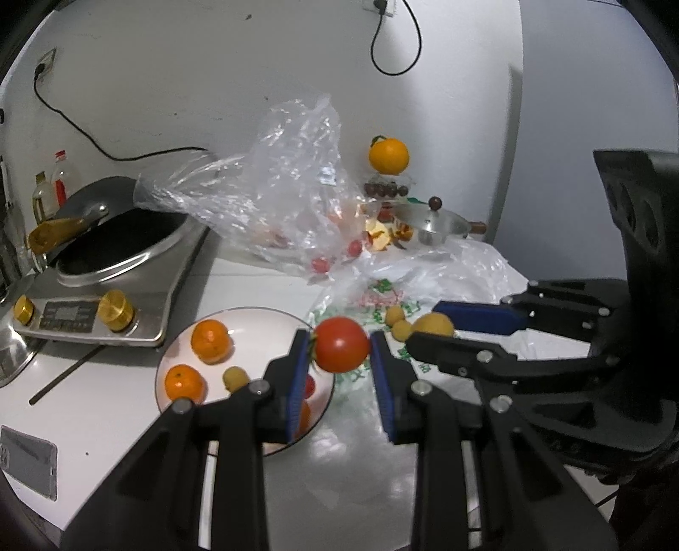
[request] What's the depth to the biggest orange at 387,155? Round it.
[reply] 21 inches
[request] What does the red tomato at 343,345 measure across? Round it.
[reply] 1 inch
[request] Can you tell me which is farther away, the red tomato at 343,345 or the white plate?
[reply] the white plate
